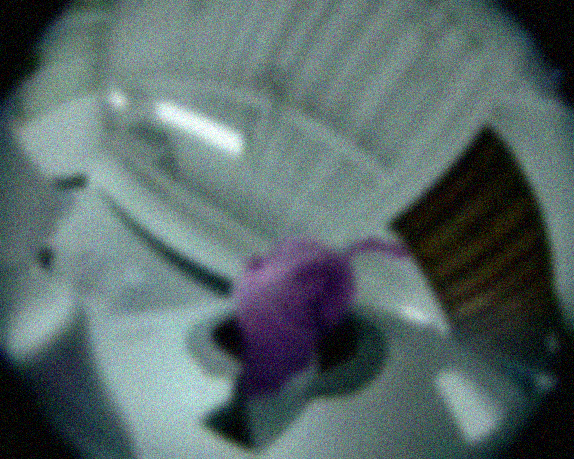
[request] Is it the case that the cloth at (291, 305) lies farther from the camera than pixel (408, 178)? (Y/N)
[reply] N
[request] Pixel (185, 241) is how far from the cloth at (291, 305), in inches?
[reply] That's roughly 81.0 in.
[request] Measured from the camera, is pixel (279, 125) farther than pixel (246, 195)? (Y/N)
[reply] N
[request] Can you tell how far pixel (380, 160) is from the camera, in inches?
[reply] Maybe 35.7 in.
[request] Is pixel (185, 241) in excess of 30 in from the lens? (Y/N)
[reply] Y
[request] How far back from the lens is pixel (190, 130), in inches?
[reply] It's 33.1 in away.
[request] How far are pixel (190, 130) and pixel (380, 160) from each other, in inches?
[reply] They're about 62.8 in apart.
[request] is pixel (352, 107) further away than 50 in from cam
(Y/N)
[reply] N
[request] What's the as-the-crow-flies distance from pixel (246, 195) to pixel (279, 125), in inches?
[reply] Roughly 35.6 in in a straight line.
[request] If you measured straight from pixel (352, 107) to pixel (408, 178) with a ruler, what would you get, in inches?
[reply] About 25.6 in, straight-line.
